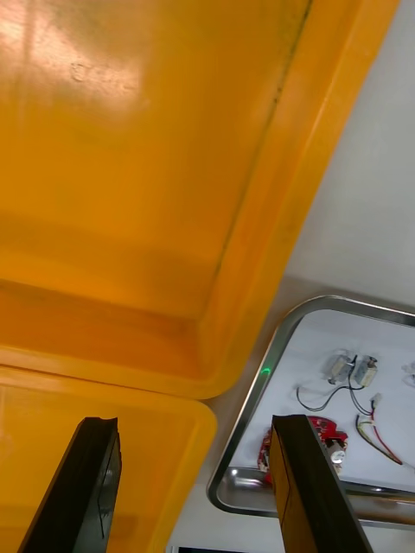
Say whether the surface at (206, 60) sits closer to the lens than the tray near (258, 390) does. yes
